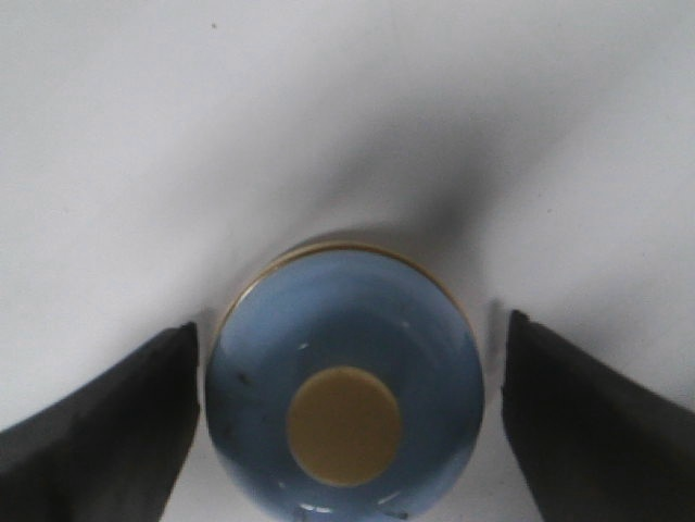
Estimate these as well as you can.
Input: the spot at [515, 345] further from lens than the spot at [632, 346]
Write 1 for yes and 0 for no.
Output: 0
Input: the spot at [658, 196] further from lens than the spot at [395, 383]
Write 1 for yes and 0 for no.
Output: 1
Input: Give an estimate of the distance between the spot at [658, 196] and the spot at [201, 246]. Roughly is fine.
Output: My estimate is 5in.
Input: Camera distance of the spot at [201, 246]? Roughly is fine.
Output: Estimated at 5in.
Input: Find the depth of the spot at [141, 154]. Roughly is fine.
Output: Somewhere near 5in.
